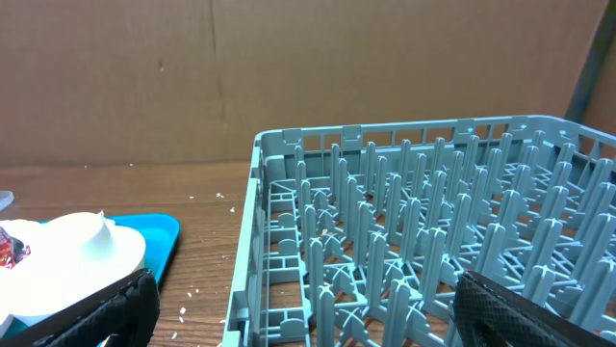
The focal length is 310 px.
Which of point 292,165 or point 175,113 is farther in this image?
point 175,113

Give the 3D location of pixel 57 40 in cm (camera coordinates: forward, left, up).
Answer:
(54.3, 43.6, 23.0)

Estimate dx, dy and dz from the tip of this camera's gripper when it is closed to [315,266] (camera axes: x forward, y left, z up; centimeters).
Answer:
(18.5, -0.9, -4.9)

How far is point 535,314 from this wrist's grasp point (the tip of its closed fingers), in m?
0.057

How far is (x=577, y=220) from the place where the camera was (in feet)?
1.329

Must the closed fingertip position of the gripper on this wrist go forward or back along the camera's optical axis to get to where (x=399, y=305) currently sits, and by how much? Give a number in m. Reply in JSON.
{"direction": "forward", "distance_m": 0.139}

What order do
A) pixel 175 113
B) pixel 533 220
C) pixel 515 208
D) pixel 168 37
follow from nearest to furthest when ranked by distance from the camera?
pixel 515 208, pixel 533 220, pixel 168 37, pixel 175 113

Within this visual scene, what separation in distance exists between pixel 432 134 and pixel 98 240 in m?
0.488

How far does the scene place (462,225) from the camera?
0.335 m

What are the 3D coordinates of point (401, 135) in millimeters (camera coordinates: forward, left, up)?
(529, -164, 62)

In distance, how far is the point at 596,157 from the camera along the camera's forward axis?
0.443 meters

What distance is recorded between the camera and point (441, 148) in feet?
1.617

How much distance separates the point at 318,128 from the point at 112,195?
37.3 centimetres

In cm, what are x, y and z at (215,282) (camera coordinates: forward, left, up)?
(34.7, 10.0, -12.3)

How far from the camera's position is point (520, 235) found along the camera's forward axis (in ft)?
1.314

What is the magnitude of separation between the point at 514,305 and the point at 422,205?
39.2cm

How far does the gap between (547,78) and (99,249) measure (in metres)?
0.766

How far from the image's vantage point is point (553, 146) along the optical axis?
51.1 cm

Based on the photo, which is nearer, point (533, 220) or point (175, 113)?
point (533, 220)

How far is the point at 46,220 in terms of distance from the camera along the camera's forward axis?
472 millimetres

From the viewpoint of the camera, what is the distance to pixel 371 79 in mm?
585

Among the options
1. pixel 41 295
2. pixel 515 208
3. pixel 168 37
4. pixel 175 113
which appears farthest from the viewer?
pixel 175 113

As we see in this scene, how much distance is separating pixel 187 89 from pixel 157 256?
0.331 meters

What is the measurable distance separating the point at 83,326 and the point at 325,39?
56.1 centimetres

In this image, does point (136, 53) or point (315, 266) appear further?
point (136, 53)

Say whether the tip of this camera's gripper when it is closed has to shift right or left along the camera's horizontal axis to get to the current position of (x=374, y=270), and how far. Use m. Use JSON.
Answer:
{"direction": "right", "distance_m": 0.063}

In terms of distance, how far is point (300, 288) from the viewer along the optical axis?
1.103 ft
